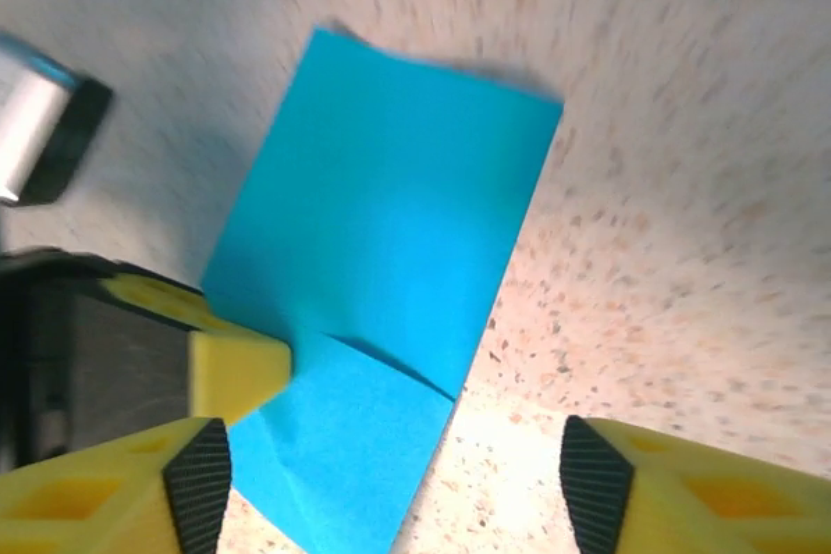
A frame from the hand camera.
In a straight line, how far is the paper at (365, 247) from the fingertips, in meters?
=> 0.102 m
